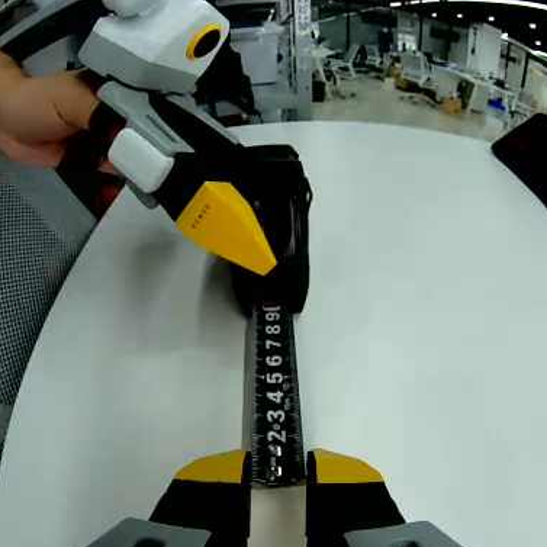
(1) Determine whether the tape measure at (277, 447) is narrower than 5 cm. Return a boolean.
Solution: True
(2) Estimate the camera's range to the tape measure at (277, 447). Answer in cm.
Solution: 12 cm.
